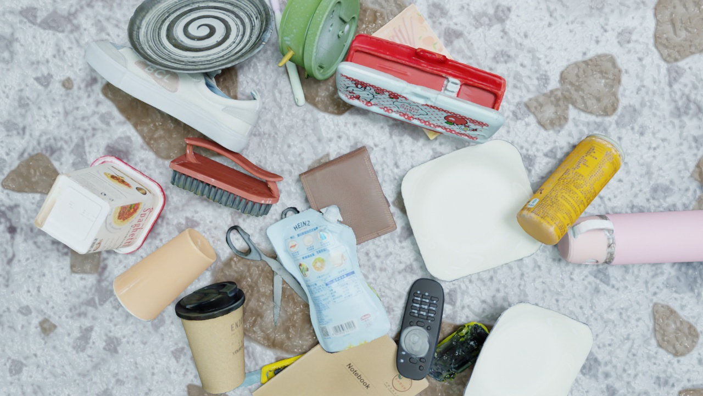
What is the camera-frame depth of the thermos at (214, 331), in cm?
69.3
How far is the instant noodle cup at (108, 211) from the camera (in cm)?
66.4
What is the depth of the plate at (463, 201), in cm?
67.0
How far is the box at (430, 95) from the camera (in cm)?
60.0
